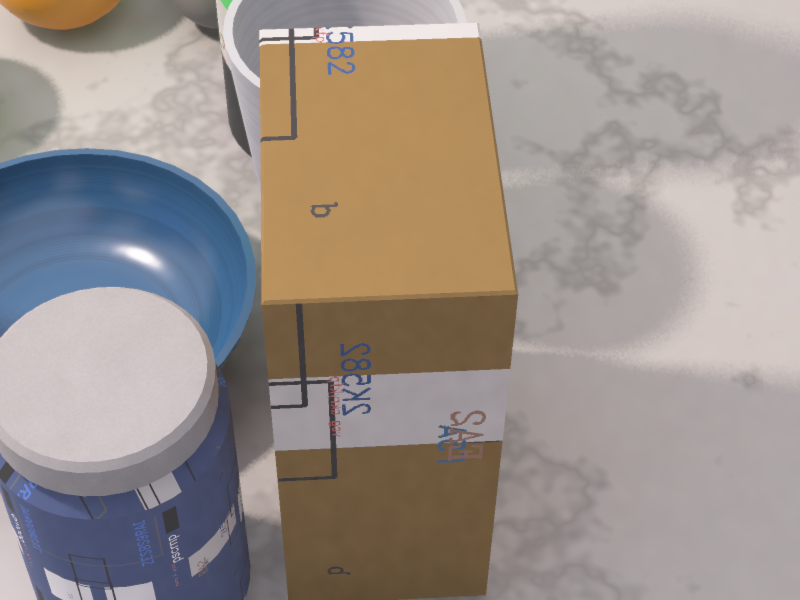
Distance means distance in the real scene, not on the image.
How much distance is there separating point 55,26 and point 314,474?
0.980 feet

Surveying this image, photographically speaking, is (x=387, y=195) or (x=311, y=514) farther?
(x=311, y=514)

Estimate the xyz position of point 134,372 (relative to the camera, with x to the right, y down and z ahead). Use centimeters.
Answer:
(-7.1, 1.9, 41.6)

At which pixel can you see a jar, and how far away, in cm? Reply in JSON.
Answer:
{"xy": [120, 452], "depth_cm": 40.0}

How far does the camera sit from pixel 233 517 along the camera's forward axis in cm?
45.7

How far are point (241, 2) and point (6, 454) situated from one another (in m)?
0.184

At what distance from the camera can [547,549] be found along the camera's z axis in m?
0.515

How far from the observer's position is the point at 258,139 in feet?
1.703

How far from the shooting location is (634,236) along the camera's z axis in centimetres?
60.4

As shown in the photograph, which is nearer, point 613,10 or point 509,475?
point 509,475

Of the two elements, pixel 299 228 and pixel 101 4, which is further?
pixel 101 4

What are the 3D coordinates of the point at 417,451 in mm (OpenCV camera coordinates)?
(5, 42, 437)

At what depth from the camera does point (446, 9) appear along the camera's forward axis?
523mm

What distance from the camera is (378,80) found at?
0.435 m

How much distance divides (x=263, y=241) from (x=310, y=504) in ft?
0.312

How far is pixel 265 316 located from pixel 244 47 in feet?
0.547

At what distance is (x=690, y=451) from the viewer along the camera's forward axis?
540 mm

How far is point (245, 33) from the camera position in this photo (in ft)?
1.726
